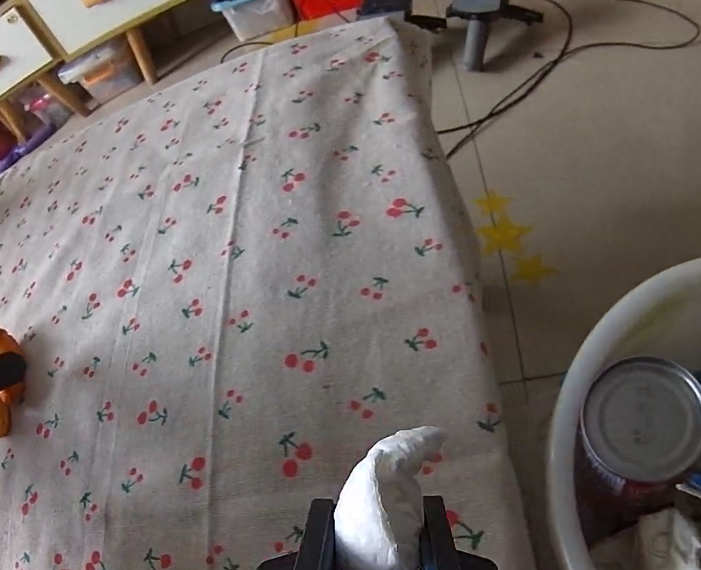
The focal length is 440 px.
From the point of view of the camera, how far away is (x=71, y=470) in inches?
8.68

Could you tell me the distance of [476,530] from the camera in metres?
0.158

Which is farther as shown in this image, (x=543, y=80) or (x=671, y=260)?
(x=543, y=80)

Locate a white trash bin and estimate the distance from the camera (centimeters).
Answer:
[614, 319], 19.4 centimeters

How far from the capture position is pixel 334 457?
0.186 meters

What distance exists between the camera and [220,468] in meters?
0.195

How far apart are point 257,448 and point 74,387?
0.413 ft

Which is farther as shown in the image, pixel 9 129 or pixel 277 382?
pixel 9 129

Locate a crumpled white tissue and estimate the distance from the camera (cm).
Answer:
(385, 526), 9.3 cm

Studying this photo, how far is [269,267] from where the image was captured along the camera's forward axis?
247 mm

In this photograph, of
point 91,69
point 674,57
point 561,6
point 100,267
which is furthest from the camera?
point 91,69

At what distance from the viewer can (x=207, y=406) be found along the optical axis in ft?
0.703

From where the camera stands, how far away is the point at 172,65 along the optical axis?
1.195 metres

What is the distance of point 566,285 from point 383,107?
1.168ft

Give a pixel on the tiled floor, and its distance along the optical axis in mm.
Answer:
(700, 126), 634 mm

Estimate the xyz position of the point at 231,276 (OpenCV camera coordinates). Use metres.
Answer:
(-0.059, -0.005, 0.252)

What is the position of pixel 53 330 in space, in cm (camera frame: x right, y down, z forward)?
(-18.3, 2.1, 28.2)

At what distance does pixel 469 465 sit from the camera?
0.172 meters

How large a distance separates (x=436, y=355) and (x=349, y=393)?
0.037 m
